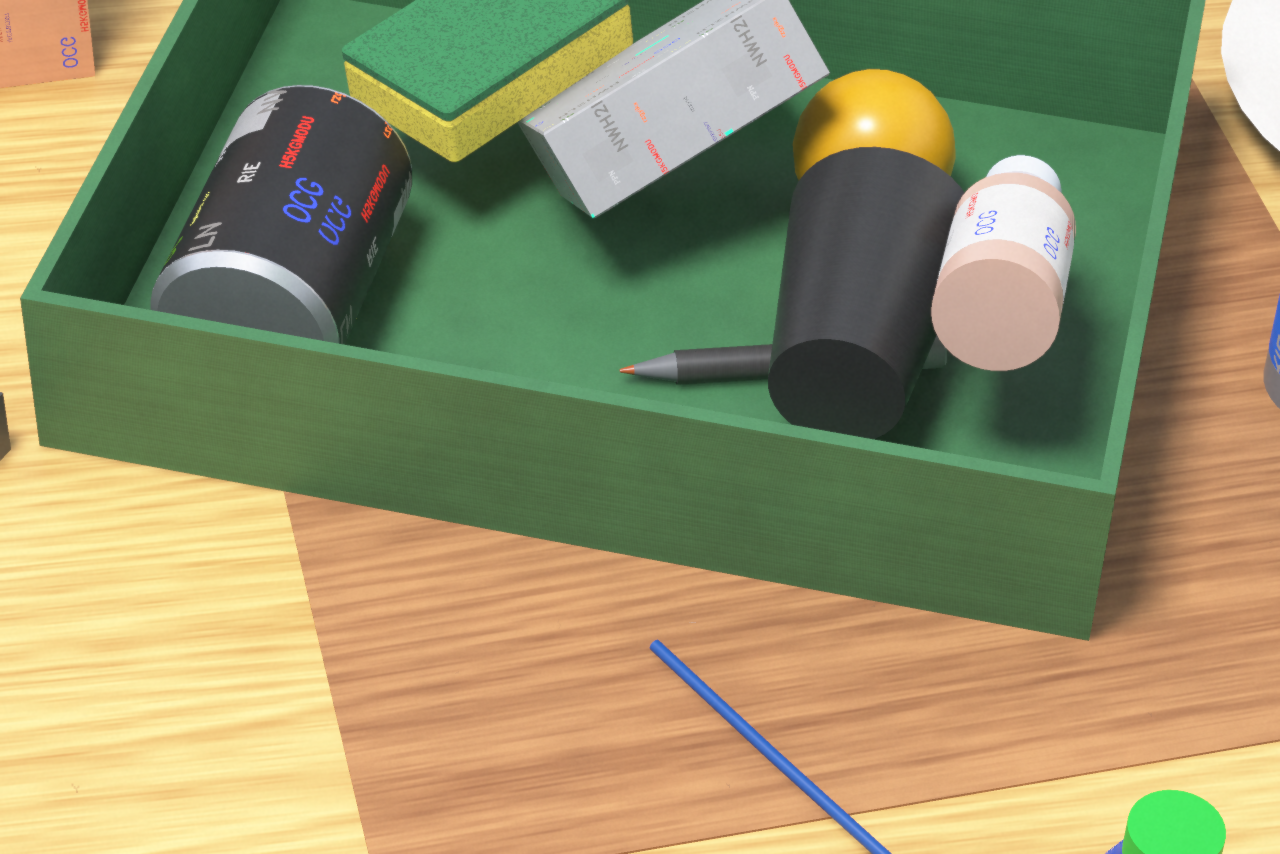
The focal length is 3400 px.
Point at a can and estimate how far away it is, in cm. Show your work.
Position in the image: (291, 218)
Opposite edges: (206, 183), (381, 259)
Apparent size = √((381 - 206)² + (259 - 183)²) = 191 px
Physical size ≈ 7.3 cm
Distance = focal length × physical size / apparent size = 3400 × 7.3 / 191 = 129.9 cm
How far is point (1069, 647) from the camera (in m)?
1.228
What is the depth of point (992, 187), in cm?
127.2
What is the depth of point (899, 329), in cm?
125.5
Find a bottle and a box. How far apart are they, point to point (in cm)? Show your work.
Bottle: at (1005, 267), depth ≈ 122.3 cm
Box: at (671, 98), depth ≈ 131.1 cm
Offset in the image plane ≈ 13.8 cm
Depth offset = 131.1 - 122.3 = 8.8 cm
Distance = √(offset in the image plane² + depth offset²) = √(13.8² + 8.8²) = 16.4 cm
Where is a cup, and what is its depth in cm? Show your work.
Position in the image: (859, 289)
Opposite edges: (781, 274), (931, 304)
Apparent size = √((931 - 781)² + (304 - 274)²) = 153 px
Physical size ≈ 5.8 cm
Distance = focal length × physical size / apparent size = 3400 × 5.8 / 153 = 128.9 cm
